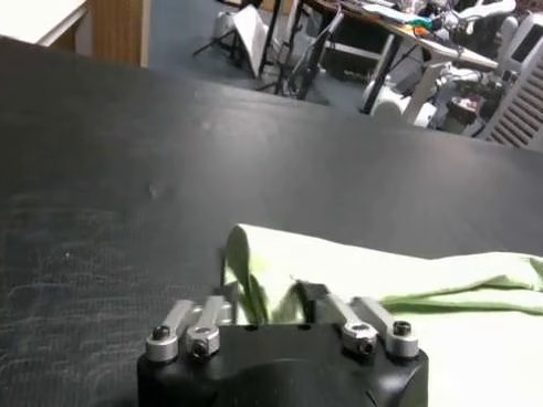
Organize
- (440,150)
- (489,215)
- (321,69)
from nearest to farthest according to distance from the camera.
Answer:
(489,215)
(440,150)
(321,69)

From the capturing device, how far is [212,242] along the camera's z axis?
0.269 meters

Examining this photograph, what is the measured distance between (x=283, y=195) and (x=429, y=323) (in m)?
0.160

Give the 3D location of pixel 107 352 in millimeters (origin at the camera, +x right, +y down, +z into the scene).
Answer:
(-85, 77, 183)

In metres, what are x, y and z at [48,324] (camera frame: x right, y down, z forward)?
(-0.118, 0.064, 0.185)

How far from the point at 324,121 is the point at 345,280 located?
0.309 metres

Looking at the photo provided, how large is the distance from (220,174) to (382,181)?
0.627 feet

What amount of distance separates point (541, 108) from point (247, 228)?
1.445 m

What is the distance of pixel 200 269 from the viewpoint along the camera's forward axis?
0.803 ft

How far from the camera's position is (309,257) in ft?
0.850

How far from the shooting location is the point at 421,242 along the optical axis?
34.8cm

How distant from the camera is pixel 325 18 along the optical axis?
6.904 ft

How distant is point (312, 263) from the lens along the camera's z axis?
0.255m

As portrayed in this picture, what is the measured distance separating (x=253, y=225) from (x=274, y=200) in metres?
0.044

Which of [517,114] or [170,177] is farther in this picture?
[517,114]

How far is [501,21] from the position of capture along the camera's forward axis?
2344 mm

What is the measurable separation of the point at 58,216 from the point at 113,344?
0.108m

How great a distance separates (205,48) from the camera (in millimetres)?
3164

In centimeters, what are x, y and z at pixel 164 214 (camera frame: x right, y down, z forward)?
(-8.3, 0.8, 27.7)

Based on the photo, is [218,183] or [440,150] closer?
[218,183]

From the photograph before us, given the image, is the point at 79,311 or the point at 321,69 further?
the point at 321,69

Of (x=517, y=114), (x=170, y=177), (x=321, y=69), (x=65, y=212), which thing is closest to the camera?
(x=65, y=212)

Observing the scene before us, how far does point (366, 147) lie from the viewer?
0.483m
